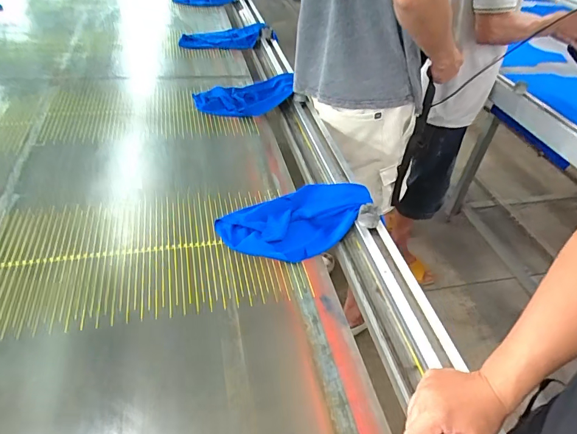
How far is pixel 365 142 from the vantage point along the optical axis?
1007 millimetres

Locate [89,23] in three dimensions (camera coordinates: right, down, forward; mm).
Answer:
(-772, -748, 1581)

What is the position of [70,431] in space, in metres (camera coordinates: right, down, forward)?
(-0.252, 0.248, 0.473)

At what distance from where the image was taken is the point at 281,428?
1.609 feet

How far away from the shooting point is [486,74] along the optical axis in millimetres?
1290

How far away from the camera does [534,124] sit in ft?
3.863

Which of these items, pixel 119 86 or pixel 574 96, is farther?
pixel 574 96

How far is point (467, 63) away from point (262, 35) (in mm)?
670

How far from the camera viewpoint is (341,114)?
0.973 meters

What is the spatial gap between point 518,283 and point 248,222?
4.936 ft

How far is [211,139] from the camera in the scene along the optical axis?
38.08 inches

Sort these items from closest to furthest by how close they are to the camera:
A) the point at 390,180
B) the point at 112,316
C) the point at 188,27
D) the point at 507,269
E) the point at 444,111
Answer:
the point at 112,316 < the point at 390,180 < the point at 444,111 < the point at 188,27 < the point at 507,269

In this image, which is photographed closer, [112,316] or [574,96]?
[112,316]

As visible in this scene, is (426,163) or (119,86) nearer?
(119,86)

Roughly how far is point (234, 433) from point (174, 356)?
0.132 m

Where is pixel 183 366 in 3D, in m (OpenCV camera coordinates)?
(-0.139, 0.198, 0.542)

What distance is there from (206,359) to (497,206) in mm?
1882

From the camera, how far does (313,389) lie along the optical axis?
53.1 centimetres

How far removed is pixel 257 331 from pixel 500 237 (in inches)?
67.39

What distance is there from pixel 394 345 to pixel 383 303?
0.077 metres

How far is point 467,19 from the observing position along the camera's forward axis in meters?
1.235

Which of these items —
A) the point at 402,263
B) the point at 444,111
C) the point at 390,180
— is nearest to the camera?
the point at 402,263

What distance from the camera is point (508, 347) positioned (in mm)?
455
